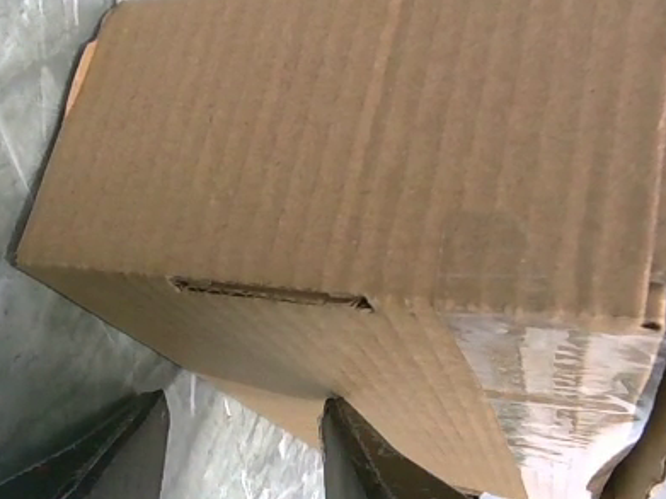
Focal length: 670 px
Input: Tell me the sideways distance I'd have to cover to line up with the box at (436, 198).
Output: 2.9cm right
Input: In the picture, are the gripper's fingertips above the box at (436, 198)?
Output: no
